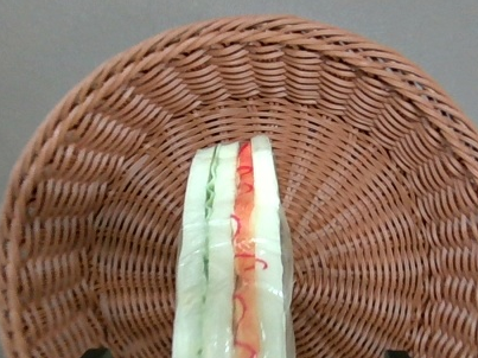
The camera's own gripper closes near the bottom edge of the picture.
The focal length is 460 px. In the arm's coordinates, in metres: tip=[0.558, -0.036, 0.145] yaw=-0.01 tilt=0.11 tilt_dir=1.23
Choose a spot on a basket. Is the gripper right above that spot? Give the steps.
Basket: at (413, 216)
Where the gripper would land: (253, 331)
Offset right in the image ~ 0.101 m
Offset up in the image ~ 0.038 m
Image right, in the arm's axes = (cos(yaw), sin(yaw)) = (cos(-0.01), sin(-0.01)) = (1.000, -0.010)
Image up, in the arm's axes = (-sin(yaw), cos(yaw)) = (0.010, 1.000)
Move = offset right * image right + offset up * image up = 0.101 * (1.000, -0.010) + 0.038 * (0.010, 1.000) = (0.101, 0.037) m
Goal = tip + move = (0.558, -0.036) + (0.101, 0.037) = (0.659, 0.001) m
Length of the move = sqrt(0.101**2 + 0.037**2) = 0.108 m
Lined up (within 0.02 m)? 0.108 >= 0.02, so no
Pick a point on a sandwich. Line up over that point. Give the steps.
Sandwich: at (231, 299)
Where the gripper would land: (253, 331)
Offset right in the image ~ -0.009 m
Offset up in the image ~ 0.012 m
Image right, in the arm's axes = (cos(yaw), sin(yaw)) = (cos(-0.01), sin(-0.01)) = (1.000, -0.010)
Image up, in the arm's axes = (-sin(yaw), cos(yaw)) = (0.010, 1.000)
Move = offset right * image right + offset up * image up = -0.009 * (1.000, -0.010) + 0.012 * (0.010, 1.000) = (-0.009, 0.012) m
Goal = tip + move = (0.558, -0.036) + (-0.009, 0.012) = (0.549, -0.024) m
Length of the move = sqrt((-0.009)**2 + 0.012**2) = 0.015 m
Lined up before moving (within 0.02 m)? 0.015 < 0.02, so yes
